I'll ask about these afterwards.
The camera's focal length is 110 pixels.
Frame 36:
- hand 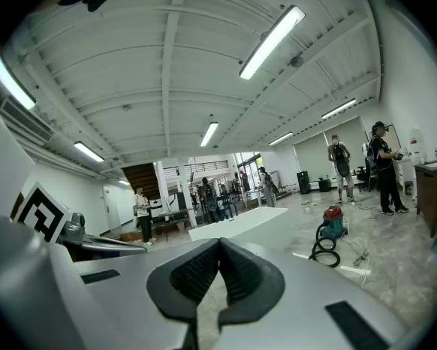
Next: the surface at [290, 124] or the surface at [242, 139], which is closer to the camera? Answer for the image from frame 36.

The surface at [290, 124]

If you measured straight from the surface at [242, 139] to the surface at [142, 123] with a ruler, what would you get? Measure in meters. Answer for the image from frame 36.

3.61 metres

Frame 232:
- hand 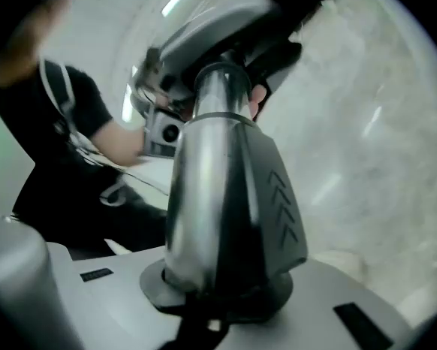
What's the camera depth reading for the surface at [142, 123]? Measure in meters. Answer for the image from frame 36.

2.26 metres

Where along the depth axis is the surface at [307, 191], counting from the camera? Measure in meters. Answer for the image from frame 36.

4.49 metres

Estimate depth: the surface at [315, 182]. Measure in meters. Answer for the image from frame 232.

0.36 metres

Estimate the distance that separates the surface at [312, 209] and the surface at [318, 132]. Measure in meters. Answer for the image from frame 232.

0.38 metres

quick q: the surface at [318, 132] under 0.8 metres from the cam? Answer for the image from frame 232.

Yep

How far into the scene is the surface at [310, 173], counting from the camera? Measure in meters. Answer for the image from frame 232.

0.41 metres

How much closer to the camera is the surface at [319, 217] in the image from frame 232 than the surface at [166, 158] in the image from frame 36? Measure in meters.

3.87 metres

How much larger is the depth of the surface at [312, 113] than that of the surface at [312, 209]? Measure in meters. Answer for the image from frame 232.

0.16 metres

